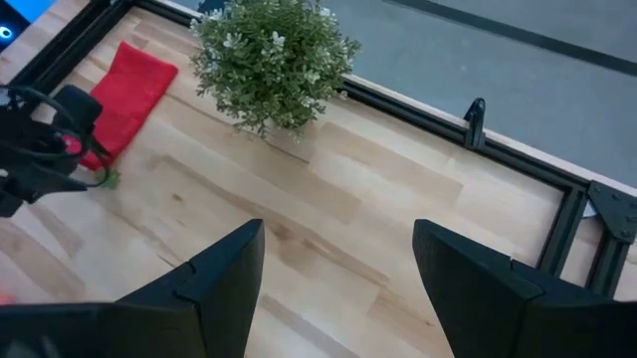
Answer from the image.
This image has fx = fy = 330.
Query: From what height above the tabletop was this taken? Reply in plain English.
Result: The lens's height over the tabletop is 44.8 centimetres.
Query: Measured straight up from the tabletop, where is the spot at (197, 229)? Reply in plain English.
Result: The spot at (197, 229) is 0.0 centimetres above the tabletop.
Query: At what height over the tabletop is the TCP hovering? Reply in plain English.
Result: The fingertips are 33.9 centimetres off the tabletop.
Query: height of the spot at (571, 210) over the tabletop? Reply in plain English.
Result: Relative to the tabletop, the height of the spot at (571, 210) is 1.7 centimetres.
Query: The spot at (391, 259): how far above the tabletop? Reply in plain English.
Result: Relative to the tabletop, the height of the spot at (391, 259) is 0.0 centimetres.
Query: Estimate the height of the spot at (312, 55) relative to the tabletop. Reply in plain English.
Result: The spot at (312, 55) is 16.8 centimetres above the tabletop.
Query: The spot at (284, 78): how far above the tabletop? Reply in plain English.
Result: Relative to the tabletop, the height of the spot at (284, 78) is 15.6 centimetres.
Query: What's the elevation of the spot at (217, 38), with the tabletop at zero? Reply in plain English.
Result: The spot at (217, 38) is 20.3 centimetres above the tabletop.
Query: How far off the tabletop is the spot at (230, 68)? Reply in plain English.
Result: Measured up from the tabletop, the spot at (230, 68) is at 16.9 centimetres.
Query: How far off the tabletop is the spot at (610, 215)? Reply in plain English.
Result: Relative to the tabletop, the height of the spot at (610, 215) is 2.4 centimetres.
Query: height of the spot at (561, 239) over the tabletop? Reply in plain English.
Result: The spot at (561, 239) is 1.7 centimetres above the tabletop.
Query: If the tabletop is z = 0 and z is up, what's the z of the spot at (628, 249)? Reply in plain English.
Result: Relative to the tabletop, the height of the spot at (628, 249) is 1.8 centimetres.
